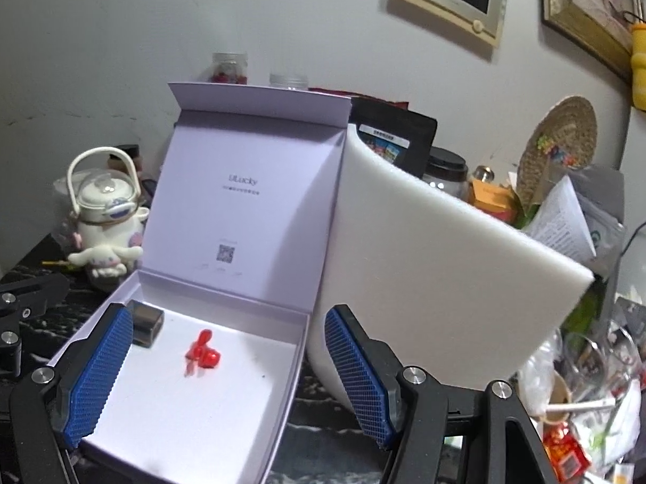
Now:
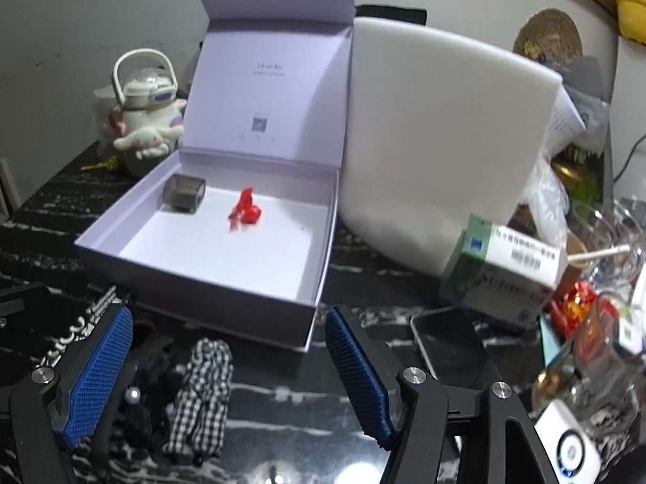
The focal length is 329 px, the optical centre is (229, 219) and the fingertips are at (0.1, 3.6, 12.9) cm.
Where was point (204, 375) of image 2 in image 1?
out of view
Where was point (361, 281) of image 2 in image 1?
[318, 444]
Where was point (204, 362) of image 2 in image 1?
out of view
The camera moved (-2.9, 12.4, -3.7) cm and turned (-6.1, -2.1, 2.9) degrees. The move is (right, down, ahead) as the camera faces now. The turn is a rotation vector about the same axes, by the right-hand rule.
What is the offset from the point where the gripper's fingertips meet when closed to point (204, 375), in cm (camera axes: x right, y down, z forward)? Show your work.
Same point in image 1: out of view, so can't triangulate
Estimated depth ≈ 20.9 cm
Right of the camera ≈ -1.7 cm
Down from the camera ≈ 10.8 cm
Offset = (right, down, depth) - fingertips = (-1.7, 10.8, 20.9) - (0.1, 3.6, 12.9) = (-1.8, 7.2, 8.0) cm
Would closing now pinch that exact spot? no
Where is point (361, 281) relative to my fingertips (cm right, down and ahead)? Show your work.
Same point in image 1: (318, 444)
Lens distortion: too large to triangulate
Estimated depth ≈ 31.5 cm
Right of the camera ≈ 13.6 cm
Down from the camera ≈ 6.3 cm
Offset = (right, down, depth) - fingertips = (13.6, 6.3, 31.5) - (0.1, 3.6, 12.9) = (13.5, 2.7, 18.6) cm
Would closing now pinch that exact spot? no
